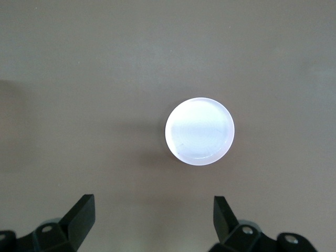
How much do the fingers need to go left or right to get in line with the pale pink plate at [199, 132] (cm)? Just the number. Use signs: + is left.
-9.7
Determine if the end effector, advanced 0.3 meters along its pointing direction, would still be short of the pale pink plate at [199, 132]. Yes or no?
Yes
